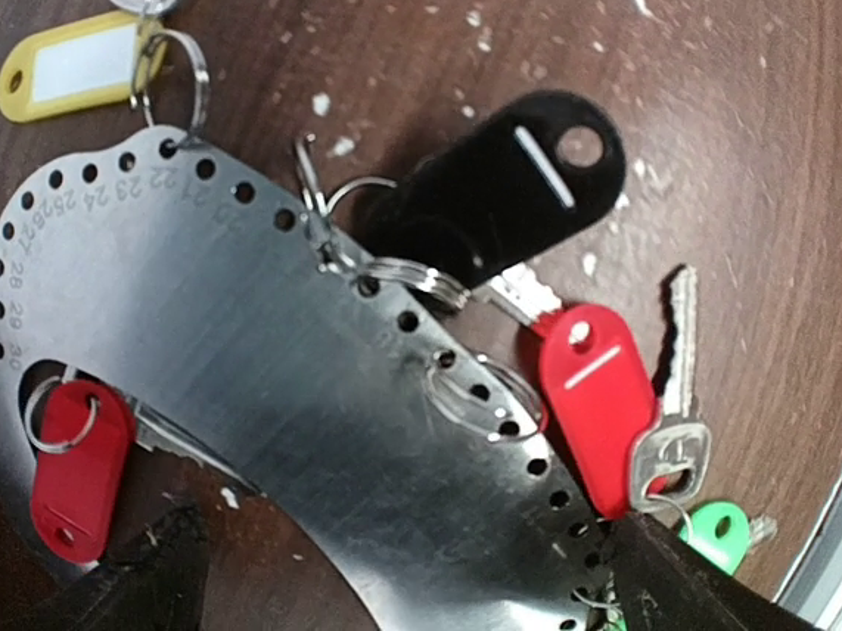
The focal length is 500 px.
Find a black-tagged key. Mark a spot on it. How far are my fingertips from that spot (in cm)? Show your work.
Where the fingertips would meet: pixel (410, 545), depth ≈ 9.3 cm
Black-tagged key: pixel (491, 202), depth ≈ 7.7 cm
Ahead = object depth − fingertip depth = 7.7 − 9.3 = -1.6 cm
Right of the fingertips ≈ 1.3 cm
Down from the fingertips ≈ -6.6 cm
Straight-line distance = √(ahead² + right² + down²) = √((-1.6)² + 1.3² + (-6.6)²) = 6.9 cm
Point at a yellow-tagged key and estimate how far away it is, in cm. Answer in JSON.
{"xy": [72, 67], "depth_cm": 8.6}
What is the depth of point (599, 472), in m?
0.09
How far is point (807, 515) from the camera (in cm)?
9.9
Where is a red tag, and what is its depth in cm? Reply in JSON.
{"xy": [75, 487], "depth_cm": 8.8}
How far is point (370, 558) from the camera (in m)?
0.09
